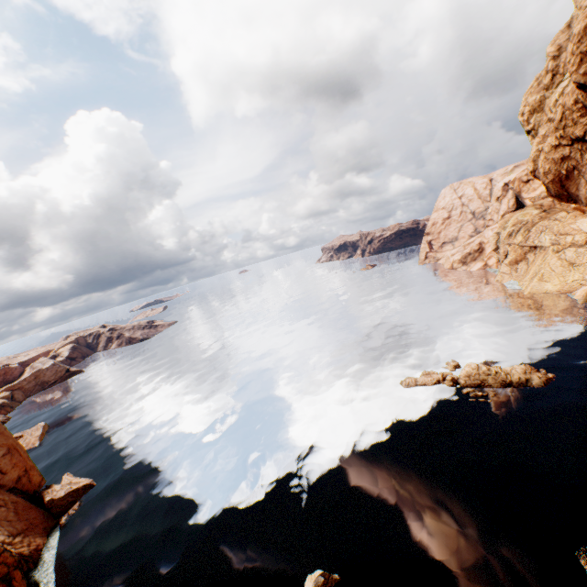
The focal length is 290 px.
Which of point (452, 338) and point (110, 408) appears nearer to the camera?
point (452, 338)

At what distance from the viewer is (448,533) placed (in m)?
22.9

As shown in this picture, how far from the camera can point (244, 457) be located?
38.2 meters

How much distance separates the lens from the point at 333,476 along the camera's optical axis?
31.3 meters

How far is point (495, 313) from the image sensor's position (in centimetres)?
5769

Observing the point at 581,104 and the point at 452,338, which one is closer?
the point at 581,104

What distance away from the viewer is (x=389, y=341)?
5906cm

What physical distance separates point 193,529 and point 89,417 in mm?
50241

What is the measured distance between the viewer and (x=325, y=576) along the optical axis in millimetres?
21984

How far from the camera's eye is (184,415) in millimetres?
53656

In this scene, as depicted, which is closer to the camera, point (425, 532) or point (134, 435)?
point (425, 532)

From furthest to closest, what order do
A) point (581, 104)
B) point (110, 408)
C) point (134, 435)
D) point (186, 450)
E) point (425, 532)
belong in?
point (110, 408) > point (134, 435) > point (186, 450) > point (425, 532) > point (581, 104)

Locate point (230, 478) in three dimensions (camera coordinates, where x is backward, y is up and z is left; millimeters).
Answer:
(-35281, -22216, 7552)

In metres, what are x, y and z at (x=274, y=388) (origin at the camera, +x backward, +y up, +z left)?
(-53.91, -17.44, 3.45)

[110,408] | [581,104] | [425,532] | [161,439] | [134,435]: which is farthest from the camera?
[110,408]

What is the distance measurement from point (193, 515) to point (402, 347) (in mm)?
41424

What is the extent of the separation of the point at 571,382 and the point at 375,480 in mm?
26395

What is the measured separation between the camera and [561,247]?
203ft

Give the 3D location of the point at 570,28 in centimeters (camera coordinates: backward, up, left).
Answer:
(-1977, 1782, -1862)

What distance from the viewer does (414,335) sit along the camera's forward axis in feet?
192

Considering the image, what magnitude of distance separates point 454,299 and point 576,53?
62528 mm

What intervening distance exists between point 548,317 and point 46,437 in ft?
329

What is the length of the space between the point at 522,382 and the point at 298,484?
29427 mm
